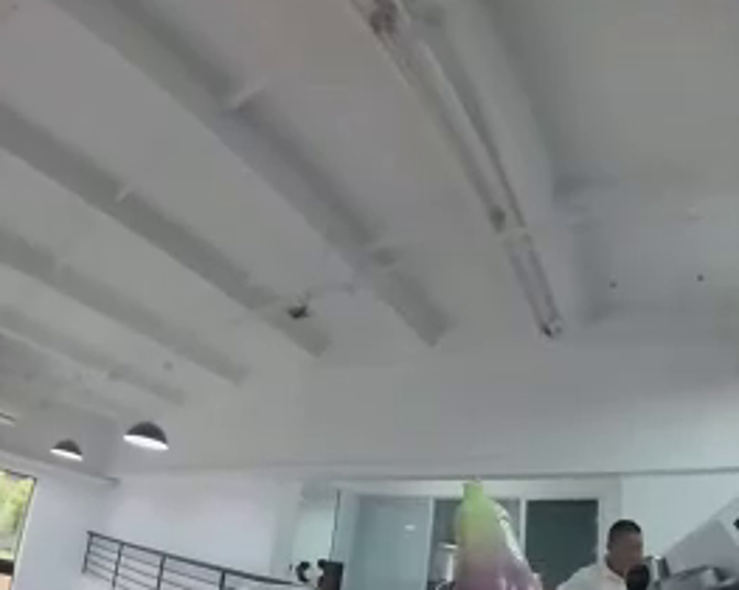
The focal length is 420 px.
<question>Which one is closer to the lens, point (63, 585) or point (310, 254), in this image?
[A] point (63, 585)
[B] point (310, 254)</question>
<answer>B</answer>
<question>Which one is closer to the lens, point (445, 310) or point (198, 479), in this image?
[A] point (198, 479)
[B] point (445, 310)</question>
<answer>B</answer>
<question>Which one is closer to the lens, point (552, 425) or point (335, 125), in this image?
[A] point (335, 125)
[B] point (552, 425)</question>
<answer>A</answer>
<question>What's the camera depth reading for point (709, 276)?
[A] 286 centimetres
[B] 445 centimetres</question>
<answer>A</answer>
